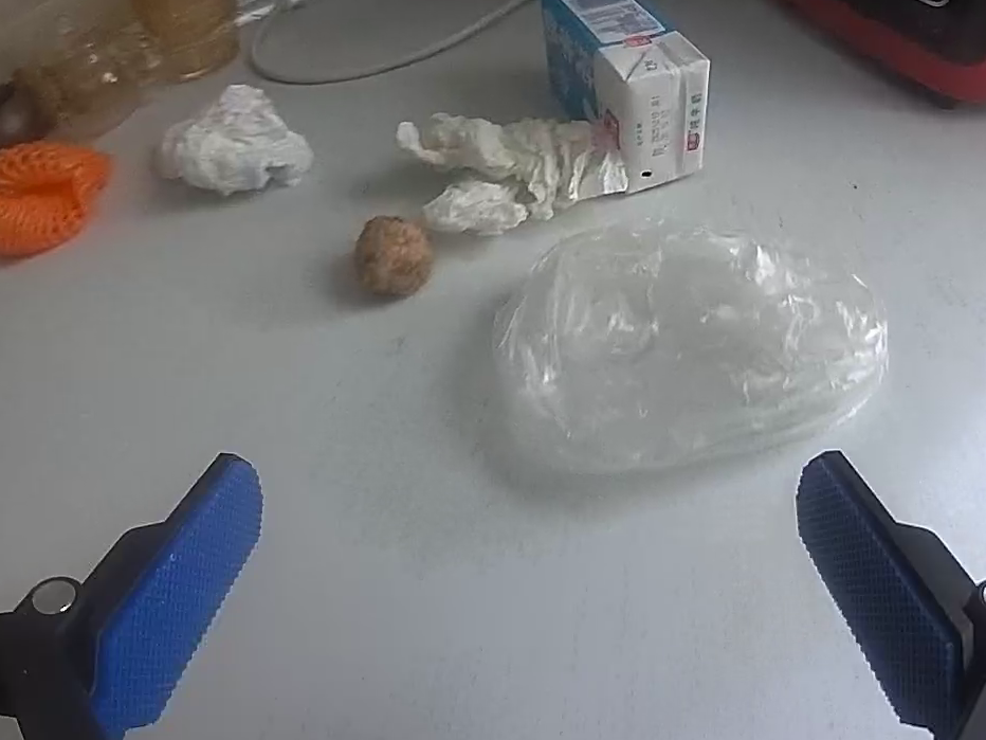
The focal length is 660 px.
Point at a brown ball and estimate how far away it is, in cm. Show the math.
Position in the image: (393, 255)
Opposite edges: (393, 216), (393, 301)
Apparent span = 301 − 216 = 85 px
Real span ≈ 3.5 cm
Distance = focal length × real span / apparent span = 660 × 3.5 / 85 = 27.2 cm
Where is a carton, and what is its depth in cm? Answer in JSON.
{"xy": [630, 76], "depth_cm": 25.6}
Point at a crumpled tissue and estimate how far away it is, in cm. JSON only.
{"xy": [235, 151], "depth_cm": 31.1}
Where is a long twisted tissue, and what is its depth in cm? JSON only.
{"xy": [519, 162], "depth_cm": 28.8}
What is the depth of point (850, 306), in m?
0.207
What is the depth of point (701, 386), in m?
0.205
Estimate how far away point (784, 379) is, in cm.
19.7
